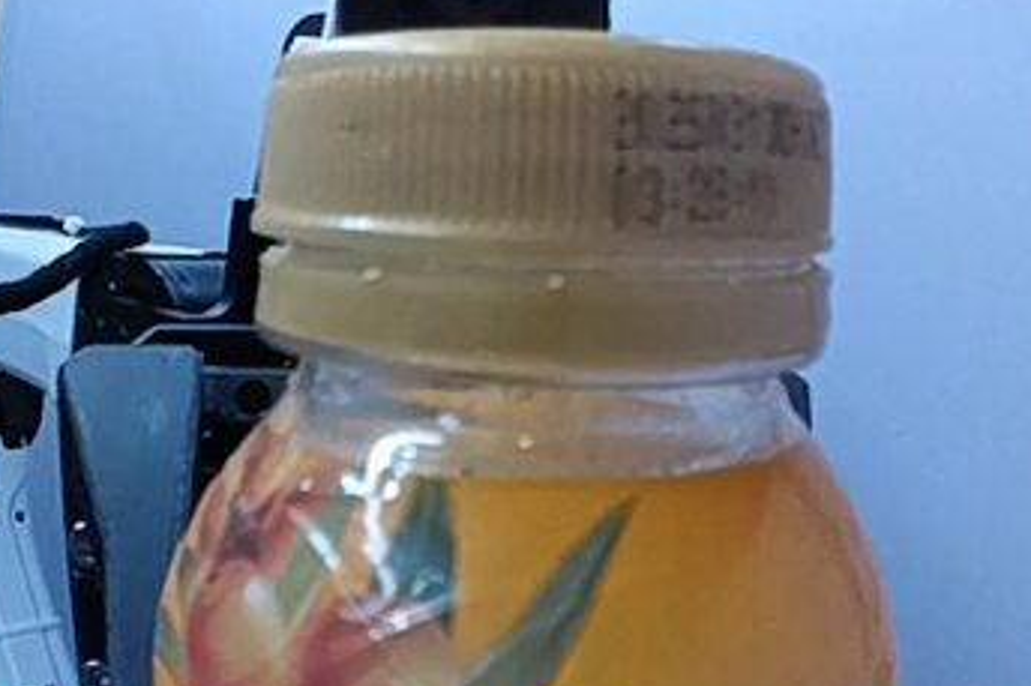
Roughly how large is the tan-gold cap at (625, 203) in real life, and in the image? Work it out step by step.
Physical size ≈ 3.7 cm
Opposite edges: (259, 203), (828, 203)
Size in pixels = 828 - 259 = 569 px
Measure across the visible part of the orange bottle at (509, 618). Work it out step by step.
Physical size ≈ 5.0 cm
Opposite edges: (163, 618), (885, 618)
Size in pixels = 885 - 163 = 722 px
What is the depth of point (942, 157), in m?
0.487
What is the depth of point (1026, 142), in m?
0.476
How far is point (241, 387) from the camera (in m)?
0.162
